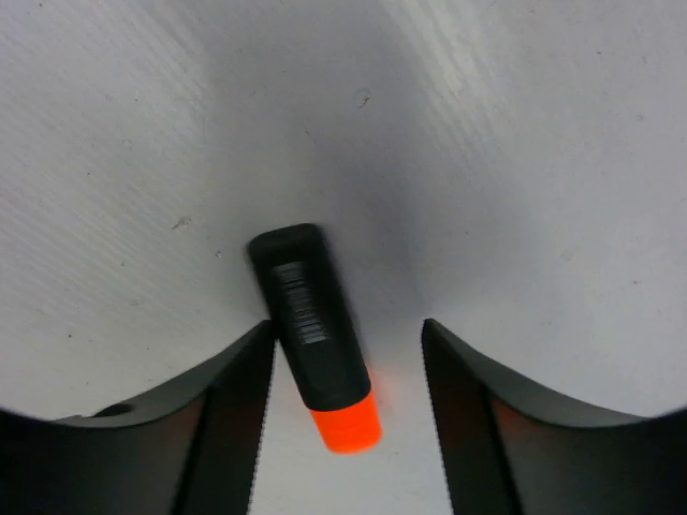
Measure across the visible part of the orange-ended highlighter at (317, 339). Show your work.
True size ≈ 2.5 cm
Opposite edges: (285, 351), (353, 328)
Size in the image = √((353 − 285)² + (351 − 328)²) = 72 px
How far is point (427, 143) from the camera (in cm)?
11.8
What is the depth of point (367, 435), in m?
0.168
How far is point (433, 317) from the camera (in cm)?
15.8
